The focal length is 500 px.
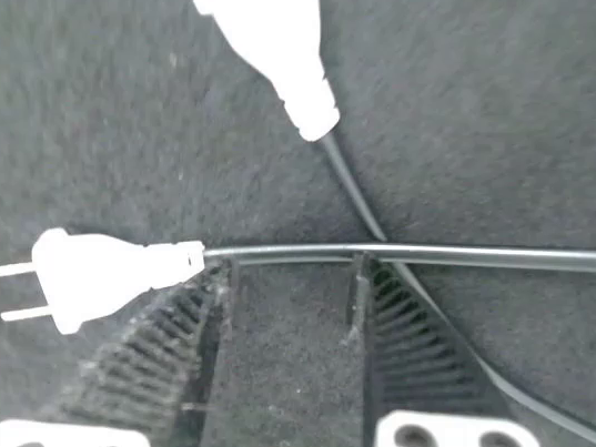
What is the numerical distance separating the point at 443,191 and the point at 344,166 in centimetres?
2.6

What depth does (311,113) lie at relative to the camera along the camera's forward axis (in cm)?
11.8

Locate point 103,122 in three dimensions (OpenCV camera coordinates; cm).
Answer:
(-4.7, -2.4, 11.9)

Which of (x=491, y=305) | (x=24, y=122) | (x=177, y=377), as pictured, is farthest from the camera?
(x=491, y=305)

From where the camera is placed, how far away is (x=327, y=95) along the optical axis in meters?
0.118

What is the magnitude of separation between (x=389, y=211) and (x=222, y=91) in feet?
0.168

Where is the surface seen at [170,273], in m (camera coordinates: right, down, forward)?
(-0.034, 0.013, 0.132)

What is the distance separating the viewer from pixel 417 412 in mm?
84

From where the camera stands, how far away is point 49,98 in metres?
0.117

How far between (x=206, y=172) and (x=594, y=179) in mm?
96

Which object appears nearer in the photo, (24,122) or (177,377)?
(177,377)

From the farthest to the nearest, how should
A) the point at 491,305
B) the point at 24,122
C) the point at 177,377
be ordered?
the point at 491,305, the point at 24,122, the point at 177,377

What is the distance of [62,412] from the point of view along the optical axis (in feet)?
0.270

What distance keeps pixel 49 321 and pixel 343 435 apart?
91 millimetres

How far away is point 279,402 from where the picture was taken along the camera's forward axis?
0.150 m

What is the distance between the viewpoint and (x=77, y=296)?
13.2cm

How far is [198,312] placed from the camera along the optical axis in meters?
0.106

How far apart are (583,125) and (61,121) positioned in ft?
0.410

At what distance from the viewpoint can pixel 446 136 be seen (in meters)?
0.123

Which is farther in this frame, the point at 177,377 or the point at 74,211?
the point at 74,211

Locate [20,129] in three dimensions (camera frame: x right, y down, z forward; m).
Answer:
(-0.067, -0.023, 0.119)

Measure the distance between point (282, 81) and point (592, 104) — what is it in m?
0.074

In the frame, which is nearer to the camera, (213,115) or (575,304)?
(213,115)
